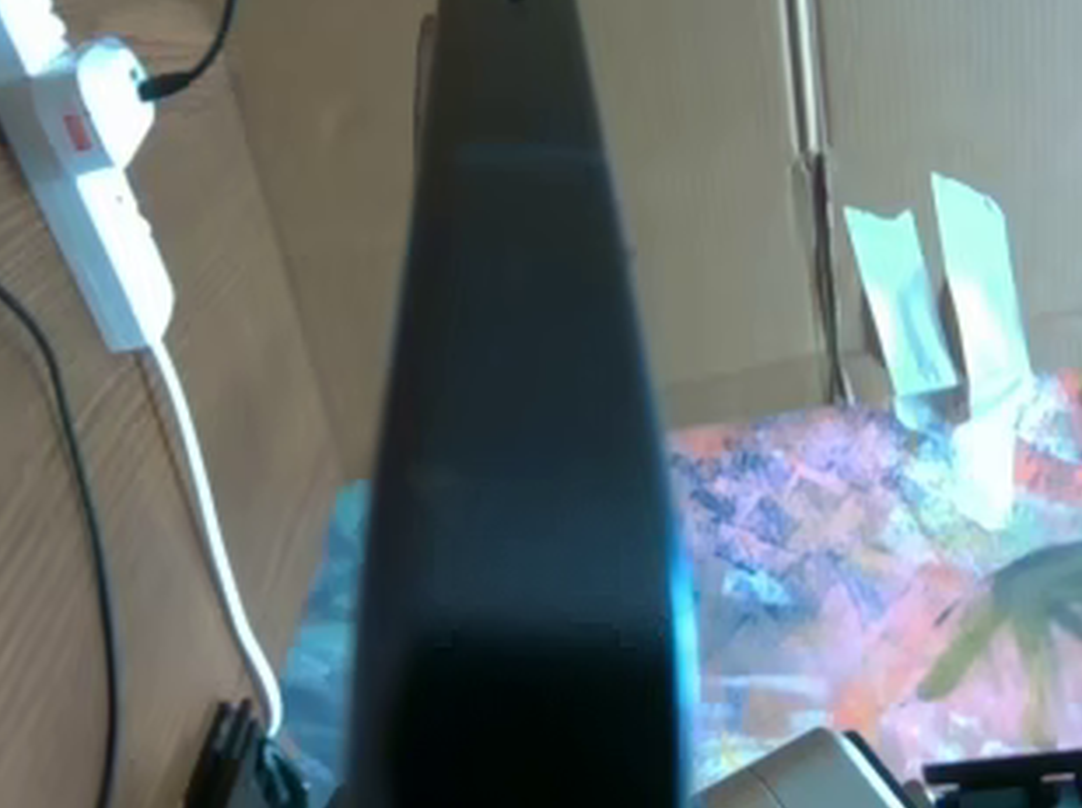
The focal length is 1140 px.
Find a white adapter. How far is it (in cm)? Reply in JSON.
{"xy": [75, 117], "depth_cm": 50.7}
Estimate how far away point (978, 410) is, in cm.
95.7
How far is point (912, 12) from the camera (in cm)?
83.6
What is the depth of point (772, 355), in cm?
95.2
